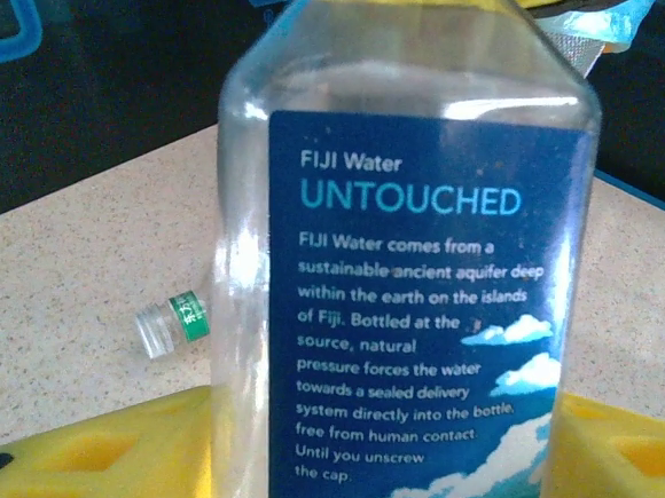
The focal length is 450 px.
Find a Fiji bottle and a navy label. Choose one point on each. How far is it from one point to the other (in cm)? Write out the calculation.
Fiji bottle: at (408, 134), depth ≈ 5.1 cm
Navy label: at (424, 232), depth ≈ 5.2 cm
Gap across the image ≈ 1.1 cm
Depth gap = 5.2 − 5.1 = 0.1 cm
Straight-line distance = √(gap across the image² + depth gap²) = √(1.1² + 0.1²) = 1.1 cm
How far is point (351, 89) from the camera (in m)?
0.05
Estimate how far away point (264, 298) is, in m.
0.06
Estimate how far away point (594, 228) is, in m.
0.59
